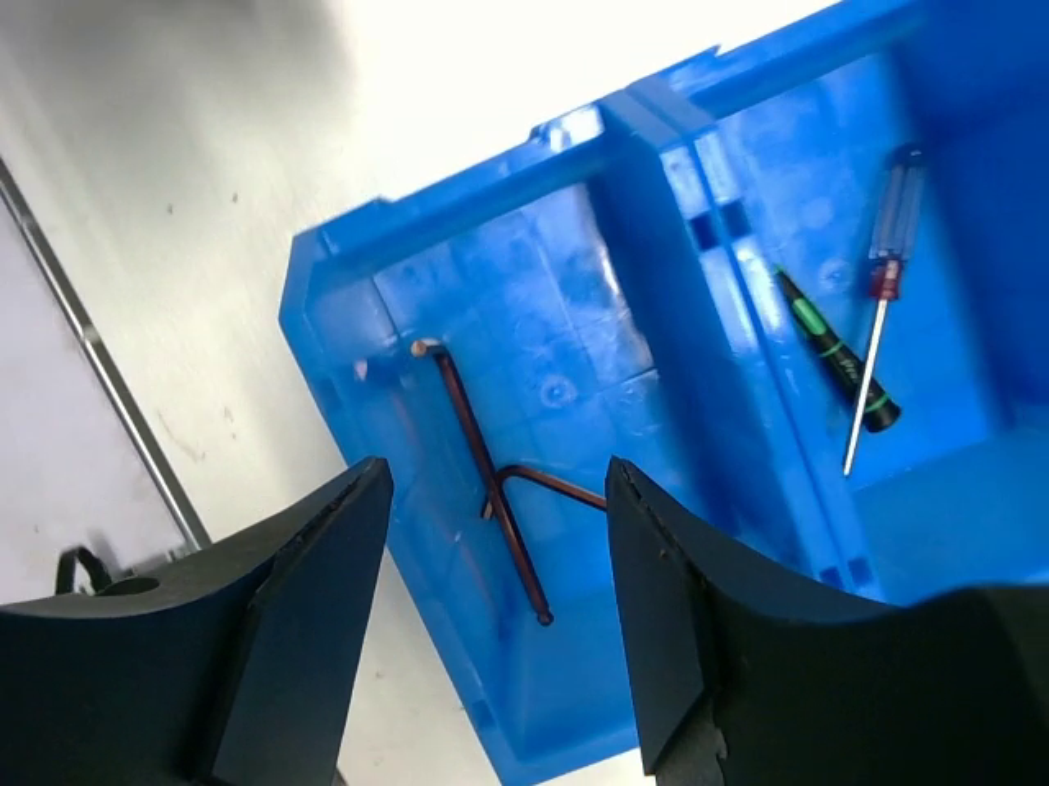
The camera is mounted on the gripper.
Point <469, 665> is 4 inches above the work surface.
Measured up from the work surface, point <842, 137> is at 0 inches.
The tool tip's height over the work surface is 7 inches.
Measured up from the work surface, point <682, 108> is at 4 inches.
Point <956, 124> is 1 inch above the work surface.
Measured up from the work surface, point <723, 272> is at 4 inches.
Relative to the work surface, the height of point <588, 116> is 2 inches.
